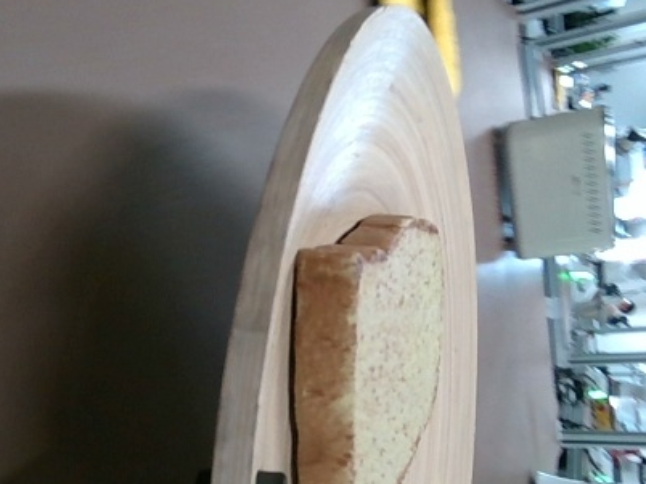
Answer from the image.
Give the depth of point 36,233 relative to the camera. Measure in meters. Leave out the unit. 0.184
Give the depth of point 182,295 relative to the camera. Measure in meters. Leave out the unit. 0.247
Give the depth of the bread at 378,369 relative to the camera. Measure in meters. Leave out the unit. 0.193
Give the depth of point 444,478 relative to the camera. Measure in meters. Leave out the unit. 0.329
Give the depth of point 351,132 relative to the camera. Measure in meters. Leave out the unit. 0.222
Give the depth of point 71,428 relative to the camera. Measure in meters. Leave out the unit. 0.186
